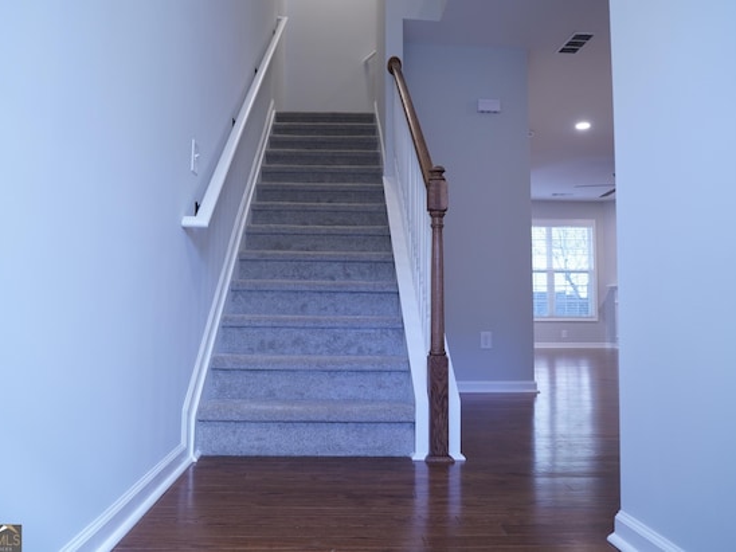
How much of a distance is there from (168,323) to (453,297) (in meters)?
2.43

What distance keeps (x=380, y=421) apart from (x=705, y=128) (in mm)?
1578

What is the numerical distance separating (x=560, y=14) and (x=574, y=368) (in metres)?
3.71

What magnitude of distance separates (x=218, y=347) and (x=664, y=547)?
1.96 meters

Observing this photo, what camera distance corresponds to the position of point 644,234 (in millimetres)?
1374

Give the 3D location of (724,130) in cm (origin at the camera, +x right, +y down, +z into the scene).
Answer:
(72, -29, 108)

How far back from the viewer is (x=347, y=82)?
19.5ft

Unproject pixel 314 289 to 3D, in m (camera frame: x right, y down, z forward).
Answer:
(-0.29, 0.07, 2.87)

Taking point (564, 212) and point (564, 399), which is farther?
point (564, 212)

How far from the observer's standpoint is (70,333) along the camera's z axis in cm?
121

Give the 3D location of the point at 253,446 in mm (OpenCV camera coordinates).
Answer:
(-478, 710, 2220)

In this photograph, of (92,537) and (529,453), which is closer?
(92,537)

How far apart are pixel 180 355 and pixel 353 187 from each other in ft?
6.77

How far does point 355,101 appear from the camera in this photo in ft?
19.6

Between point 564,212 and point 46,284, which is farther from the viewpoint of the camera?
point 564,212

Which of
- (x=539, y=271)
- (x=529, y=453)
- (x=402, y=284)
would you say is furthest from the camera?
(x=539, y=271)

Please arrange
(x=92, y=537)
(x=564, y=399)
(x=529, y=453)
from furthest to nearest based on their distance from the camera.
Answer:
1. (x=564, y=399)
2. (x=529, y=453)
3. (x=92, y=537)

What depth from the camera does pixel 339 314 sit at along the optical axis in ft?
9.47

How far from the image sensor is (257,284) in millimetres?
2888

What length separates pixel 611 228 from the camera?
30.1ft

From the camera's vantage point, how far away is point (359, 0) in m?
6.03

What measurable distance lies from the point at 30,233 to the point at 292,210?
256 cm

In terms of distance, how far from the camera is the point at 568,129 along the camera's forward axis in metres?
5.97
